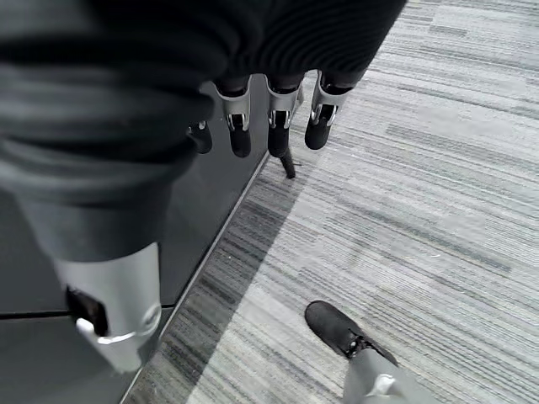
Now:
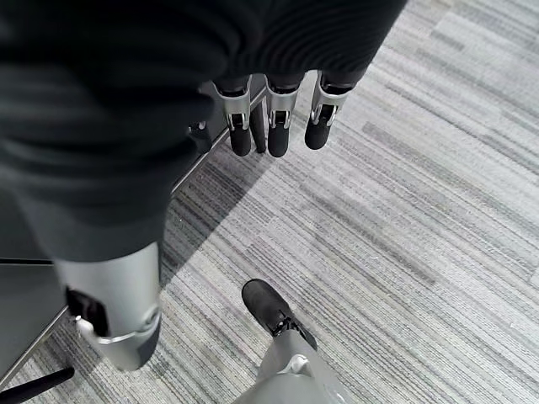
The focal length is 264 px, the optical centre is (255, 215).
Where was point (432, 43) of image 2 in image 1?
[433, 37]
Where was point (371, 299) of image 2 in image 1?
[445, 300]
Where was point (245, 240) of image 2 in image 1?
[295, 264]
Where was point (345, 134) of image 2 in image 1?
[370, 141]
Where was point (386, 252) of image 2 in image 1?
[446, 247]
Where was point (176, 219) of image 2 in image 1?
[225, 257]
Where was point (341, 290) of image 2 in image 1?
[409, 298]
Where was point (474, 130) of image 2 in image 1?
[503, 105]
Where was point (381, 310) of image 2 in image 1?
[460, 311]
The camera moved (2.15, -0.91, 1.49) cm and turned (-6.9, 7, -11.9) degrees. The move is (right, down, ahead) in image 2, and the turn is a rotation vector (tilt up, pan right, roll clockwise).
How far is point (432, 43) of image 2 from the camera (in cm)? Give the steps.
Match in image 1: (433, 37)
Lens distortion: small
With the camera's turn undone = (433, 37) rotated by (6.9, -7, 11.9) degrees = (436, 43)
Disparity in x = 436 - 432 = 4 px, too small to triangulate
Estimated depth ≈ 66.2 cm
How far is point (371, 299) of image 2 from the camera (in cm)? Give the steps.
Match in image 1: (445, 300)
Lens distortion: small
With the camera's turn undone = (445, 300) rotated by (6.9, -7, 11.9) degrees = (379, 292)
Disparity in x = 379 - 371 = 8 px, too small to triangulate
Estimated depth ≈ 52.8 cm
